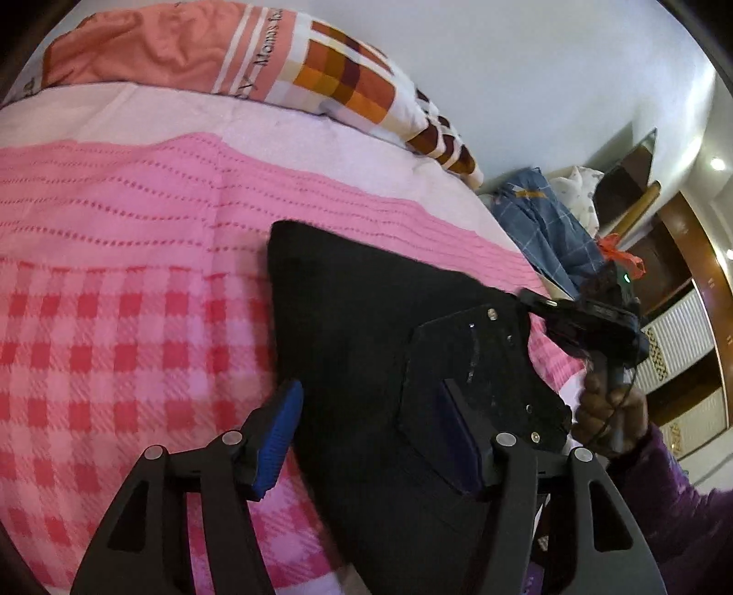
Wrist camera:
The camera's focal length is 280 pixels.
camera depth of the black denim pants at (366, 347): 14 cm
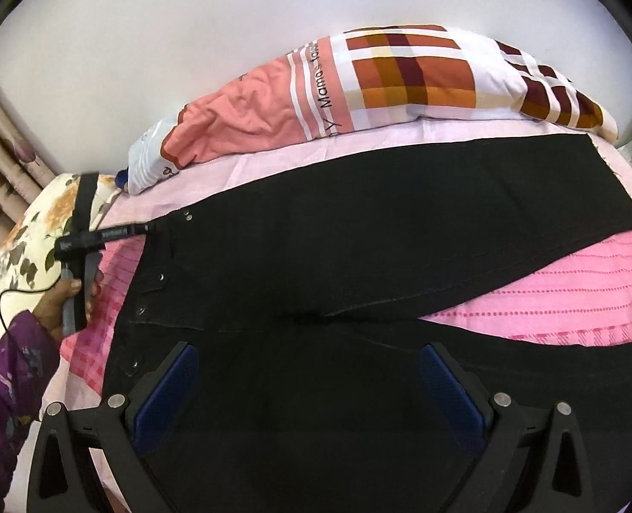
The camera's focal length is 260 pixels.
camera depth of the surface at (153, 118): 48 cm
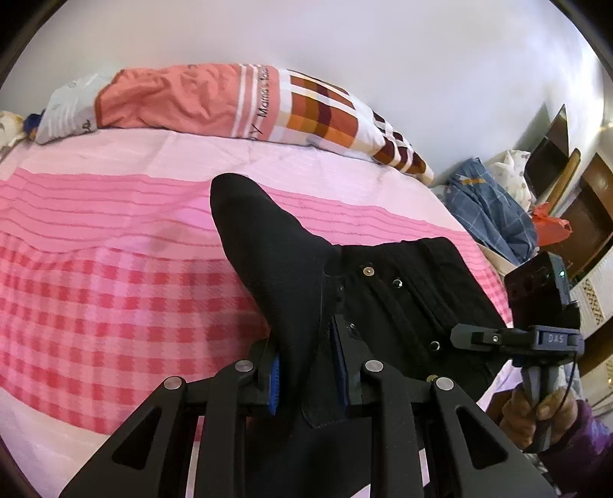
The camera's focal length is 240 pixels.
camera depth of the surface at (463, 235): 56 cm
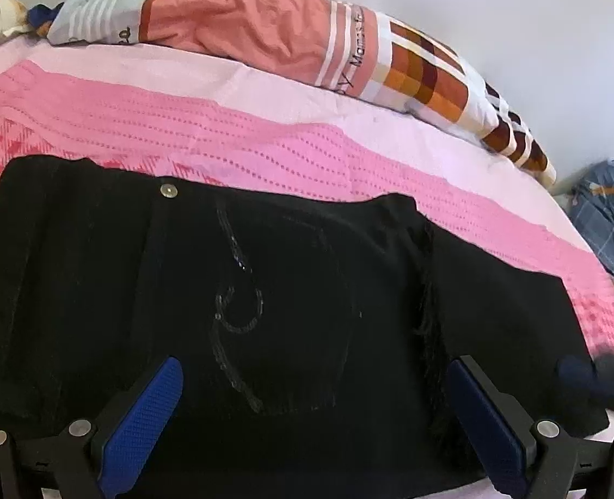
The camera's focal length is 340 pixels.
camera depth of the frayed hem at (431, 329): 21 cm
